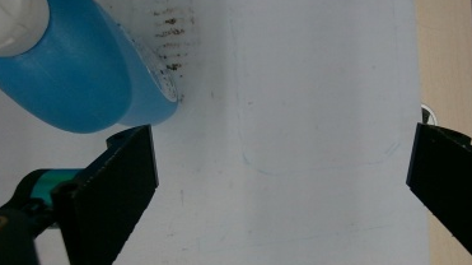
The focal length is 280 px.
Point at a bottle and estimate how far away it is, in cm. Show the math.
Pixel: (64, 63)
Edge pixels: (17, 101), (105, 13)
Apparent size = sqrt((105 - 17)**2 + (101 - 13)**2) = 124 px
Actual size ~ 5.2 cm
Distance = focal length * actual size / apparent size = 280 * 5.2 / 124 = 11.7 cm
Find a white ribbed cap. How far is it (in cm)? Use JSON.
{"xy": [14, 4], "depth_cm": 8.8}
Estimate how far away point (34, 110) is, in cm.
11.7
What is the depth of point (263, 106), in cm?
28.7
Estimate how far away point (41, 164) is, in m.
0.265
